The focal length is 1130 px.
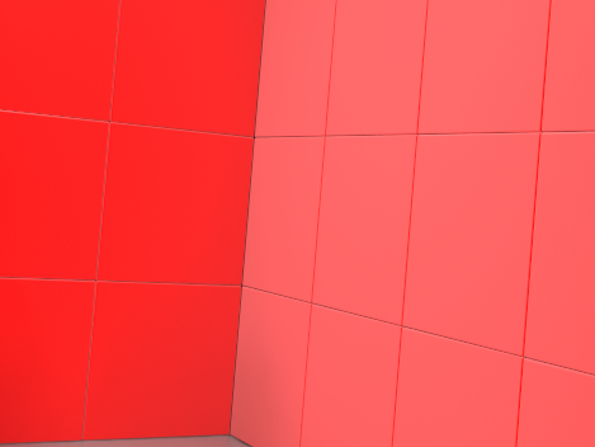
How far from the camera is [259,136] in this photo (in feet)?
12.3

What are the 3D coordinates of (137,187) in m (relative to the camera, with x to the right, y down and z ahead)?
(-0.51, -0.12, 3.62)

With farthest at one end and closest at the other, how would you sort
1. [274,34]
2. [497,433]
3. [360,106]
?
[274,34] > [360,106] > [497,433]

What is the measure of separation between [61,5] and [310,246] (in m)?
1.06

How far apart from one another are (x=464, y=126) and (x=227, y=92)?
4.00ft

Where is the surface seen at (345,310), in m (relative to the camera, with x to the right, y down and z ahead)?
(0.14, 0.24, 3.18)

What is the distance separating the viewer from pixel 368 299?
308 cm

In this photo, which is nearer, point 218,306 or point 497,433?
point 497,433

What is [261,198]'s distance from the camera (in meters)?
3.71

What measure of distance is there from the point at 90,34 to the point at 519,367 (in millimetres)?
1781

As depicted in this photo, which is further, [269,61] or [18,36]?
[269,61]

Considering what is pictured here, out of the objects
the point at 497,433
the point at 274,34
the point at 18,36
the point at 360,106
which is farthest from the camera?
the point at 274,34

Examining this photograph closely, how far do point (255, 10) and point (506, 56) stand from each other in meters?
1.38

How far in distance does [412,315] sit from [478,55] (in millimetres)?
684

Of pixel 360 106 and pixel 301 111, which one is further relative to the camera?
pixel 301 111

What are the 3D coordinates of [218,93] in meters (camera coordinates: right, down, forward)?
(-0.26, -0.43, 3.73)

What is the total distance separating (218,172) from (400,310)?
41.2 inches

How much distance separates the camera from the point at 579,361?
91.1 inches

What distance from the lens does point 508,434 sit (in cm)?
251

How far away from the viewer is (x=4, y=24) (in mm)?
3400

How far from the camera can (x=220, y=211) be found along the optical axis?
12.3 feet

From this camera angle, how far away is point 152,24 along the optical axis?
3.61 m

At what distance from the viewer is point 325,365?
327 centimetres
